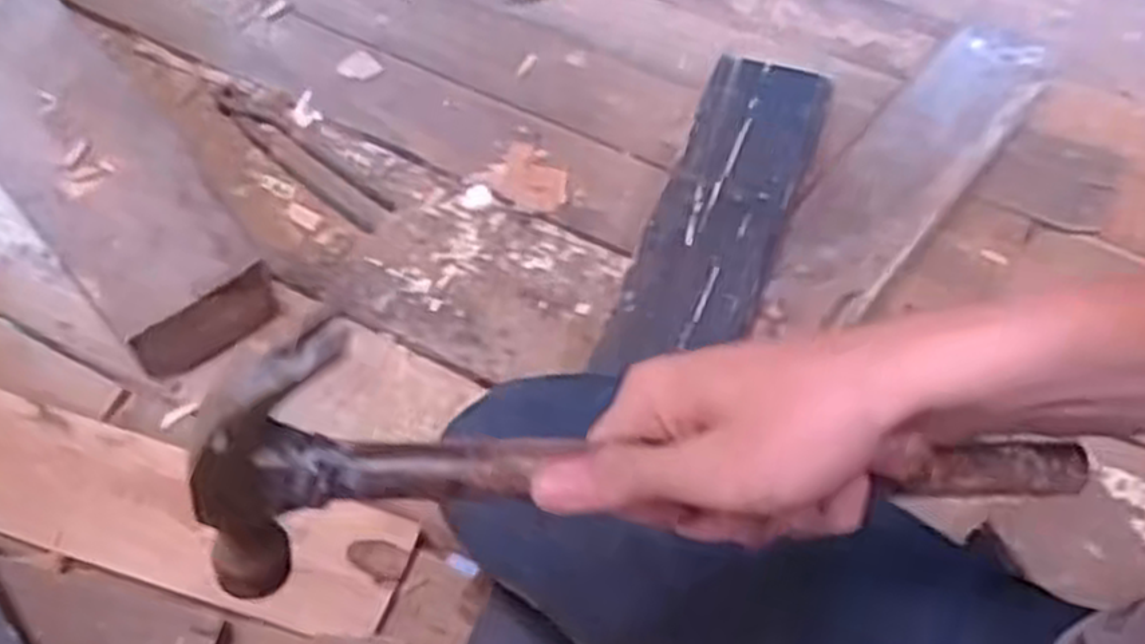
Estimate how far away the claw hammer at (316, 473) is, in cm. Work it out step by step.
Edges: (209, 560), (1083, 449)
Real size parallel to the image plane ≈ 29.6 cm
Apparent size = √((1083 − 209)² + (560 − 449)²) = 881 px
Focal length ≈ 1060 px
Depth = focal length × real size ÷ apparent size = 1060 × 29.6 ÷ 881 = 35.6 cm
